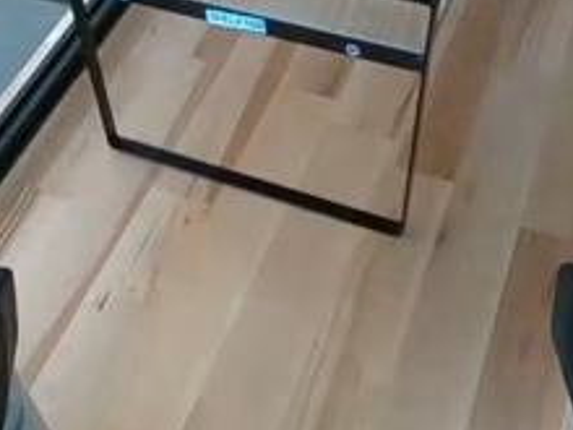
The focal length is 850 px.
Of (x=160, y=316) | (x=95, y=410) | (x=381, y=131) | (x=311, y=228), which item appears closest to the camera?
(x=95, y=410)

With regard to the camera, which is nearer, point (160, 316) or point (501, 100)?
point (160, 316)

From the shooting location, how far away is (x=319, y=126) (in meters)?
0.566

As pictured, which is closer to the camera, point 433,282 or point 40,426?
point 40,426

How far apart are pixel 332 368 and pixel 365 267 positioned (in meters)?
0.067

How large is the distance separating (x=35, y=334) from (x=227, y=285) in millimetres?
114

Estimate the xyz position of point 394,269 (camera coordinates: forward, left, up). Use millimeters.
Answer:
(500, -61, -31)

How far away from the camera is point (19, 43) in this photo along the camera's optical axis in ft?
6.189

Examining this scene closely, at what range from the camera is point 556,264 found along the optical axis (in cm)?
49.9

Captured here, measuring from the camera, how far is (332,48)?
16.16 inches

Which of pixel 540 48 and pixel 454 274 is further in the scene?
pixel 540 48

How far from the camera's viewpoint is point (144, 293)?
0.492 m

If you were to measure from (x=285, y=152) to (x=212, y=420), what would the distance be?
0.611 feet

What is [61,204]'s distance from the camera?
0.529m

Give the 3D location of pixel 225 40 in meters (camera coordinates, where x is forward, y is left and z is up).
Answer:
(0.617, 0.046, 0.129)

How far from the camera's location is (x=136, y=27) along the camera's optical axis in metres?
0.629

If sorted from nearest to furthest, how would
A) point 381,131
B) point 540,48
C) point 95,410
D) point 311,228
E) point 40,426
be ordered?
point 40,426
point 95,410
point 311,228
point 381,131
point 540,48

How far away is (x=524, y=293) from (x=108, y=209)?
0.829ft

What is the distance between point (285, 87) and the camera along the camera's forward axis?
588 millimetres

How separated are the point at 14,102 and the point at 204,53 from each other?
0.141 m

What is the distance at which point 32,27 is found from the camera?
6.312 feet

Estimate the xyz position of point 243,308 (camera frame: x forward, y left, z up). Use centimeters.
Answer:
(48.5, 2.6, -5.3)

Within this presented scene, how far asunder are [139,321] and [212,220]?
0.081m
